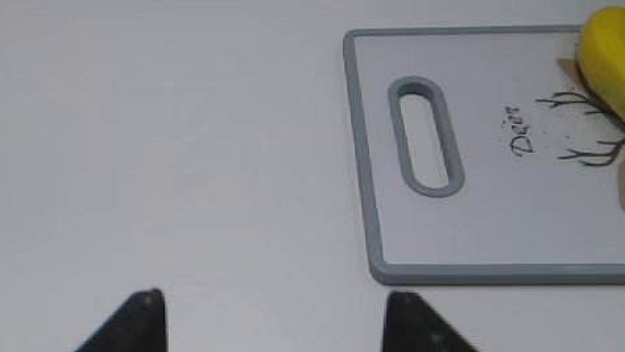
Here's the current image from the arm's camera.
the board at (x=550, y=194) offset left or right of the gripper: Right 17.9cm
the board forward distance from tips along the gripper's pointing direction: 28.1cm
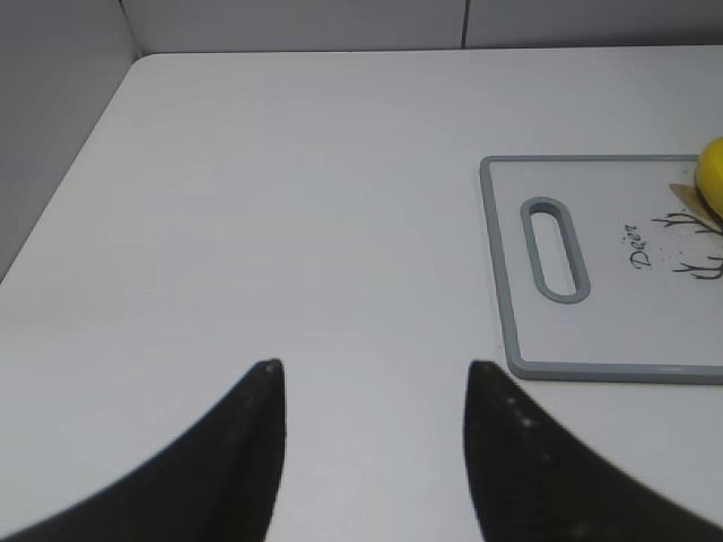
the board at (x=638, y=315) offset left or right of the gripper: Right 19.1cm
the board forward distance from tips along the gripper's pointing direction: 25.8cm
